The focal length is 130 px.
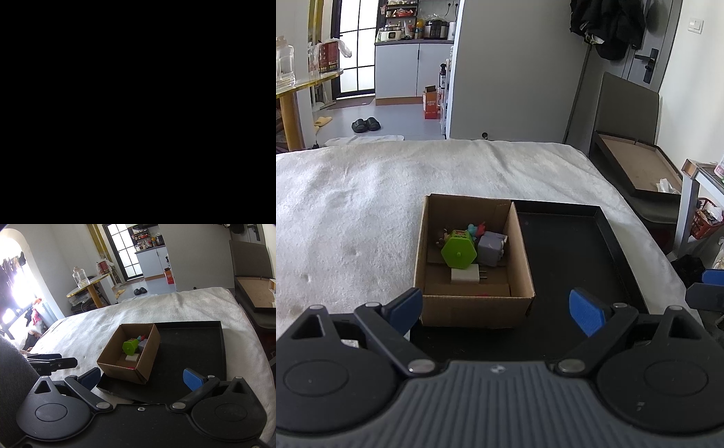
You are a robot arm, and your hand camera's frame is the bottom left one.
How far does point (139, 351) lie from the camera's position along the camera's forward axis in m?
0.476

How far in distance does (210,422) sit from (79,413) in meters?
0.058

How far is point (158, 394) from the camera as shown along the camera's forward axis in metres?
0.349

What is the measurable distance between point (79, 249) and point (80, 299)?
84.4 centimetres

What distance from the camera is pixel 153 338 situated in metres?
0.426

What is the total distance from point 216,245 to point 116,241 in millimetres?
2678

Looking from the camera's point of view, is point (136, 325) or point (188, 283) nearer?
point (136, 325)

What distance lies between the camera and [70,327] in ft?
3.318

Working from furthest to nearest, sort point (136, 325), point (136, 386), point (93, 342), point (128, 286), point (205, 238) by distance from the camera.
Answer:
point (128, 286)
point (205, 238)
point (93, 342)
point (136, 325)
point (136, 386)

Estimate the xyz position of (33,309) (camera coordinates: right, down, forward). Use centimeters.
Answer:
(-223.3, -56.9, 191.1)

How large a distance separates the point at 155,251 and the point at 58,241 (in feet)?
6.478

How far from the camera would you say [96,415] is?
0.048 metres

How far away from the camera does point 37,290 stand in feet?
6.762

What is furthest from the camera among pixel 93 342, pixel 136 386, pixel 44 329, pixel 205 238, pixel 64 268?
pixel 44 329

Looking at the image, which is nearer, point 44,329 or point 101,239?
point 44,329

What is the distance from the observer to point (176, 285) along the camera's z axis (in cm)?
164.6

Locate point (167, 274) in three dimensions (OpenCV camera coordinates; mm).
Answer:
(486, -1149, 2137)

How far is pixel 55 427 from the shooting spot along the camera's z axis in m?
0.034

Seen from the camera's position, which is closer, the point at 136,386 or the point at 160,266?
the point at 136,386

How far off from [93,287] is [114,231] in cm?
257.8

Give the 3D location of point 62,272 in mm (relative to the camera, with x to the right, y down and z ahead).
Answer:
(-1240, -1023, 1553)

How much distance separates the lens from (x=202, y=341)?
1.430ft

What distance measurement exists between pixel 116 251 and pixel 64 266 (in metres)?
1.870
